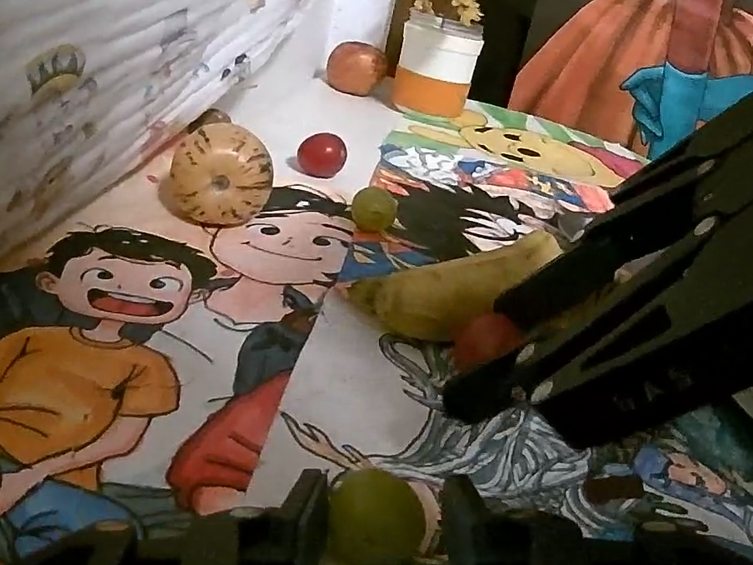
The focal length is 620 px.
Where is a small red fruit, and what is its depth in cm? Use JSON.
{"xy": [321, 153], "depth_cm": 38.7}
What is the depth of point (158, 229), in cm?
28.7
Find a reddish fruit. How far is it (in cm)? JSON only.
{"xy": [356, 67], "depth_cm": 60.4}
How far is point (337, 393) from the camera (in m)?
0.209
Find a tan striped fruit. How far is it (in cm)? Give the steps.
Pixel: (218, 174)
Endpoints: (199, 226), (242, 126)
Span in the image = √((242 − 199)² + (226 − 126)²) = 109 px
True span ≈ 5.4 cm
Depth = focal length × true span ÷ span in the image = 620 × 5.4 ÷ 109 = 30.7 cm
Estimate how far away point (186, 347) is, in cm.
21.9
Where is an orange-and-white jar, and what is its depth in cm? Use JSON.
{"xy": [435, 70], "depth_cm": 57.2}
